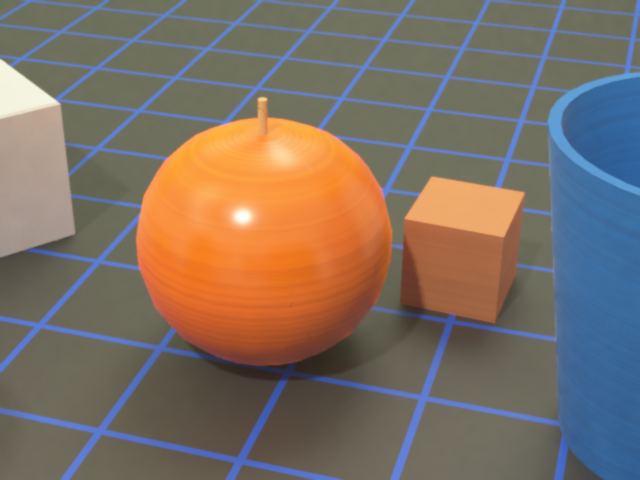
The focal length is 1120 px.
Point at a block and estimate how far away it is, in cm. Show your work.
Location: (461, 248)
Edges: (448, 313), (470, 183)
Size in the image = √((470 − 448)² + (313 − 183)²) = 132 px
True size ≈ 4.3 cm
Depth = focal length × true size ÷ size in the image = 1120 × 4.3 ÷ 132 = 36.5 cm
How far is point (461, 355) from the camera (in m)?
0.334
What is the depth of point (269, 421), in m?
0.306
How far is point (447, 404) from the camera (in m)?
0.313
